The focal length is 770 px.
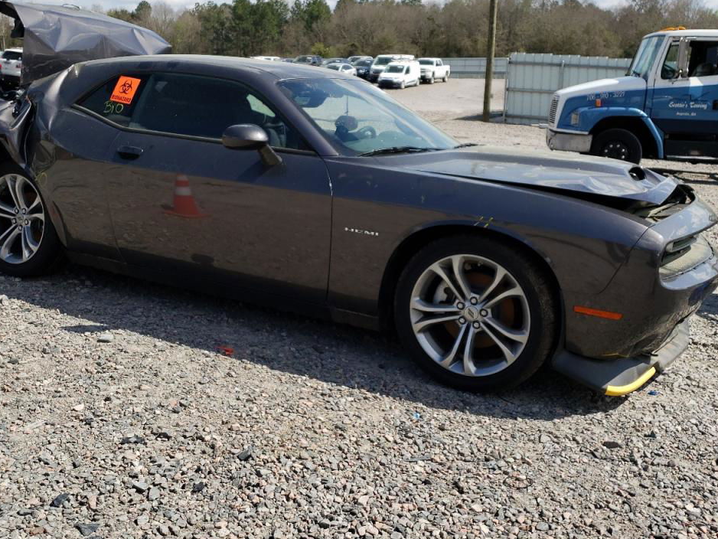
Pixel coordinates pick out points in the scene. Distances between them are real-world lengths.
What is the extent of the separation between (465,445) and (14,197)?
12.1 ft

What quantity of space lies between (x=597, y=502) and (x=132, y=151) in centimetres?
327

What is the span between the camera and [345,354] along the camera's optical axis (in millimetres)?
4319

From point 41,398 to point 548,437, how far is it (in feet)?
7.70

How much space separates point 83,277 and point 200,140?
5.30 ft

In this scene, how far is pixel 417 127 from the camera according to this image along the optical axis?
4953 mm

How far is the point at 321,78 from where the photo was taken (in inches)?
190

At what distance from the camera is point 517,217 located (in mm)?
3679

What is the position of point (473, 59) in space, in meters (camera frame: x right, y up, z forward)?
(9.79, 18.00, 65.77)

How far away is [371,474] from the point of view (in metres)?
3.12

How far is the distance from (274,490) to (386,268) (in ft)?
4.67

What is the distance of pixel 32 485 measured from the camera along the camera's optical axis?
2928mm

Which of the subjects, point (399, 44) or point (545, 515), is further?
point (399, 44)

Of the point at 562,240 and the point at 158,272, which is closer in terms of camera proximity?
the point at 562,240

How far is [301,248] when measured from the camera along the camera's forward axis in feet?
13.7

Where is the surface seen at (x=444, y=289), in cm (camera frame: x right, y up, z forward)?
(43, -10, 392)

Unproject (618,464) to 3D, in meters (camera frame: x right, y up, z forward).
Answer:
(1.09, -0.81, 3.30)

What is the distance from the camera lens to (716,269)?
13.4 ft

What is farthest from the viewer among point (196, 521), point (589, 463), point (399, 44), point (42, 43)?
point (399, 44)

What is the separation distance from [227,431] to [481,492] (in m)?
1.12

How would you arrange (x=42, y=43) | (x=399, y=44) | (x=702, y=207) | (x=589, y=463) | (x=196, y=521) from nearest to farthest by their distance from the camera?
(x=196, y=521) → (x=589, y=463) → (x=702, y=207) → (x=42, y=43) → (x=399, y=44)

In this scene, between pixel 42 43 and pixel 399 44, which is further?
pixel 399 44

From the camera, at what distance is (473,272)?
390 centimetres
